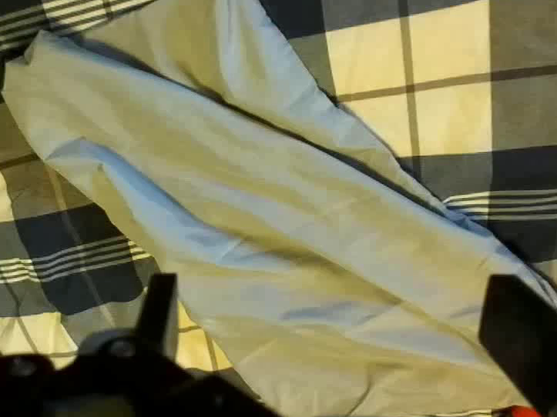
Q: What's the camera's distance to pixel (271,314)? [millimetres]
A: 739 mm
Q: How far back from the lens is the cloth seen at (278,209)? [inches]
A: 27.3 in
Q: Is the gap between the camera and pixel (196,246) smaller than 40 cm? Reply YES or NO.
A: NO
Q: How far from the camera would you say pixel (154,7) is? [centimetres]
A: 61.8 cm
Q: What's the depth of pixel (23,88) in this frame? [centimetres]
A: 63.3 cm
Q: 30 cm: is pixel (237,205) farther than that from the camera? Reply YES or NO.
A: YES
